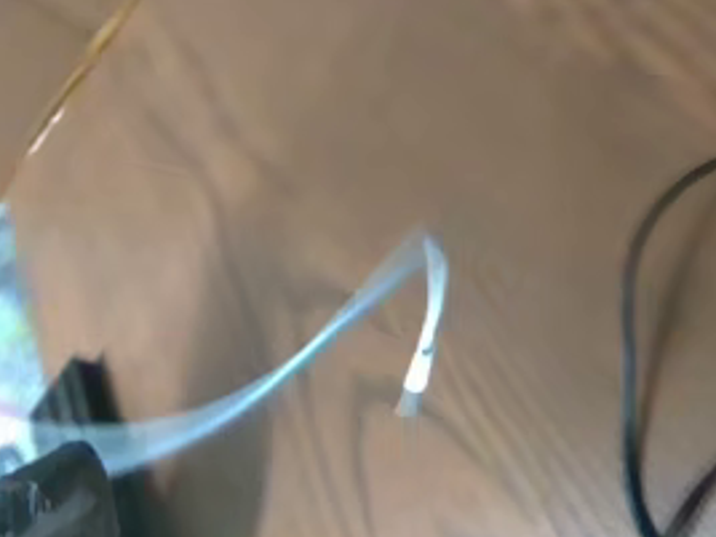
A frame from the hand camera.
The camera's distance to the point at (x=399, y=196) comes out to fifty centimetres.
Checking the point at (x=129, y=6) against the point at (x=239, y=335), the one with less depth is the point at (x=239, y=335).
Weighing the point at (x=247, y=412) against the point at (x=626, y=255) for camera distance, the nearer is the point at (x=626, y=255).
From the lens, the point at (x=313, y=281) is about fifty-three centimetres away.
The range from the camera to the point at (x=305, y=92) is sixty-one centimetres.
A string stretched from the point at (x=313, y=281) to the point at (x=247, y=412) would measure nine centimetres.
